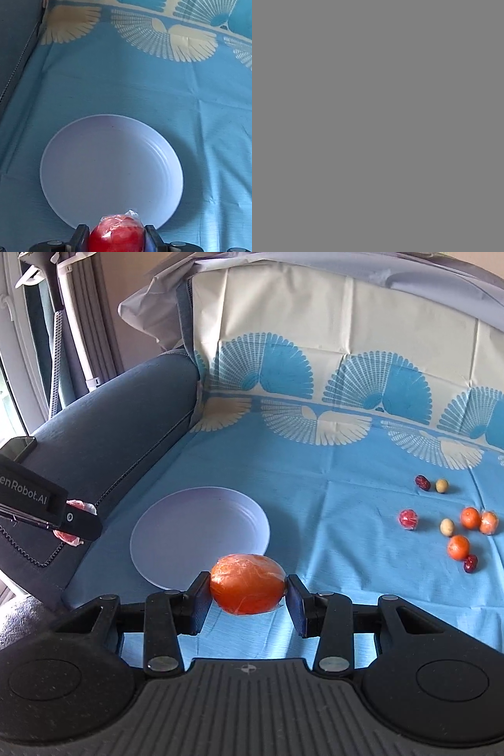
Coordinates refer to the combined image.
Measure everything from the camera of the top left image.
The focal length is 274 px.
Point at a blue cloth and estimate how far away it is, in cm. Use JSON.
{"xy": [218, 198], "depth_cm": 39.0}
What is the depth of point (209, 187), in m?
0.399
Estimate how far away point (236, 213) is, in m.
0.382
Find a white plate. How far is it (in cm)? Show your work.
Position in the image: (111, 168)
Edges: (39, 172), (182, 169)
Size in pixels = √((182 − 39)² + (172 − 169)²) = 143 px
True size ≈ 19.7 cm
Distance from the camera = focal length × true size / size in pixels = 274 × 19.7 / 143 = 37.7 cm
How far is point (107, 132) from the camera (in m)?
0.413
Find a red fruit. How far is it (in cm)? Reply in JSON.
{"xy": [114, 244], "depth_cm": 13.4}
